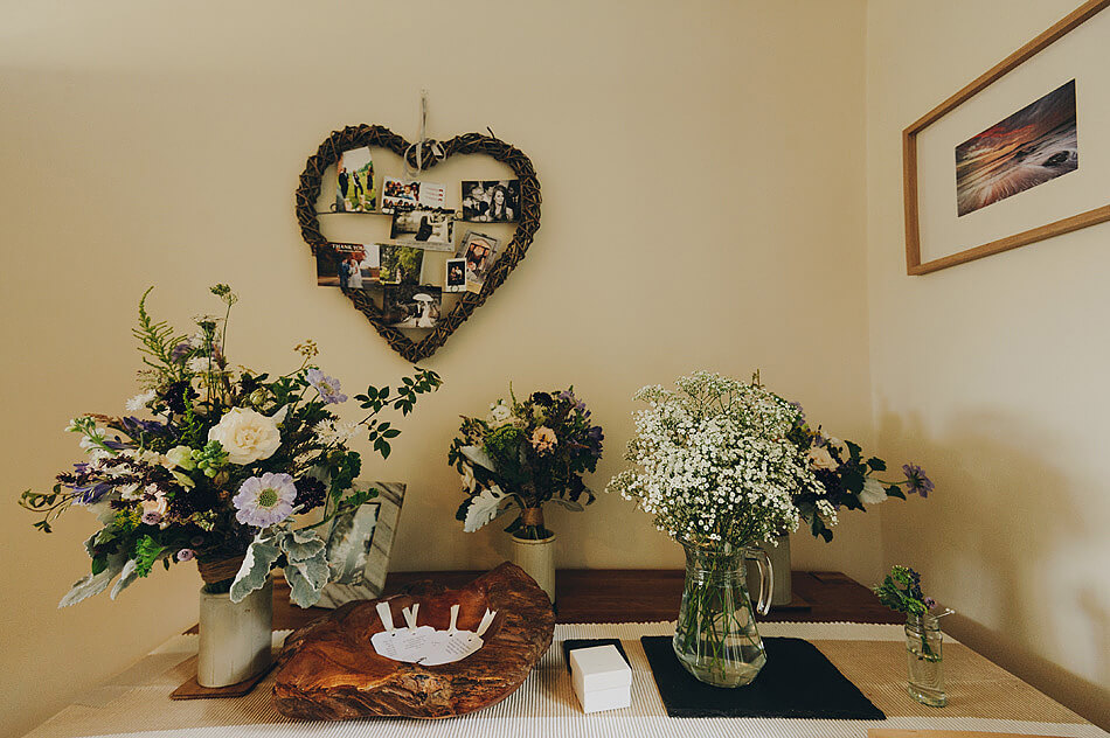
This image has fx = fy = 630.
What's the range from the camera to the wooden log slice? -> Looks like 876 mm.
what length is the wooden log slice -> 429 mm, roughly.
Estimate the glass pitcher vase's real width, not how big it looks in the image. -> That'd be about 133 mm.
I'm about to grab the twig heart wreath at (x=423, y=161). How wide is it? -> I'd put it at 514 mm.
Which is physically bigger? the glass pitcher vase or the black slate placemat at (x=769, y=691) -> bigger is the black slate placemat
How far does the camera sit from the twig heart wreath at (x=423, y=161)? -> It's 1450 mm away.
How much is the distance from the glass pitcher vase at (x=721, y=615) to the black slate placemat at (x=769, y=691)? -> 128 mm or so.
